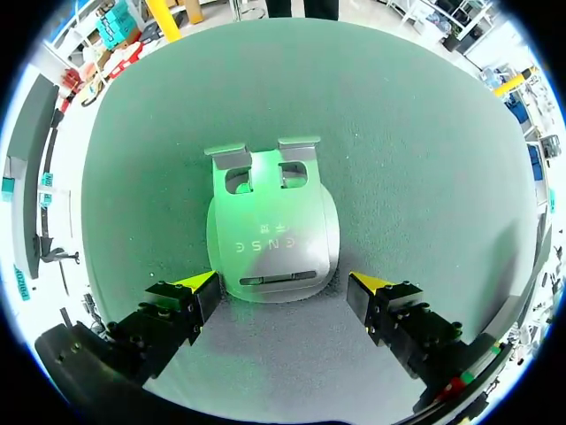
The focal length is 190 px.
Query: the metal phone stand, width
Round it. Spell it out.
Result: eight centimetres
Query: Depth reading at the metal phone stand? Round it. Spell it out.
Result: ten centimetres
